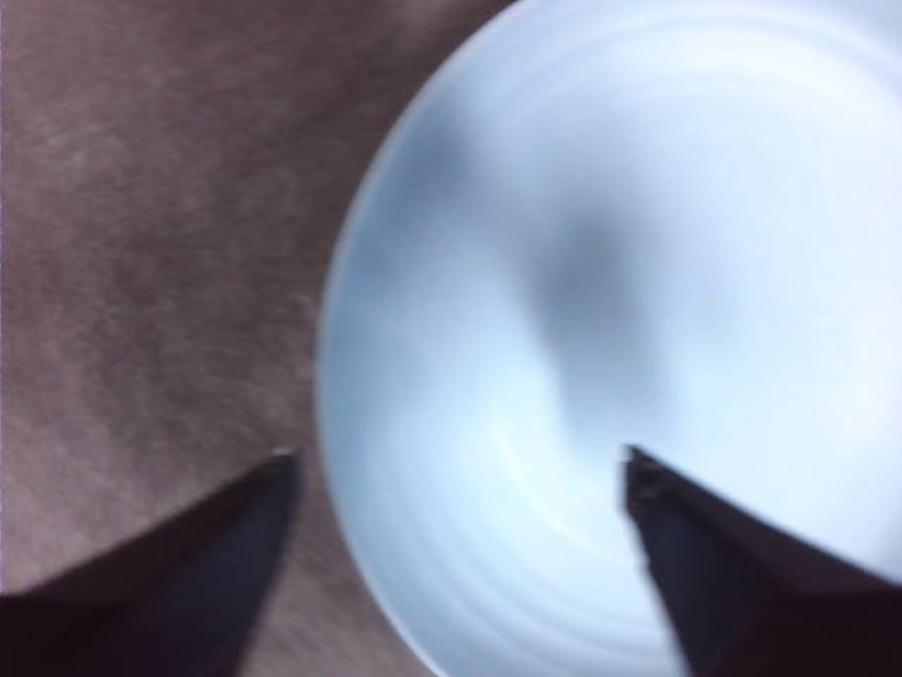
- to point at the plate located at (625, 226) how must the gripper move in left right and up down
Report lengths in cm. Just the number. Count left and down as positive.
= -4.5, -3.9
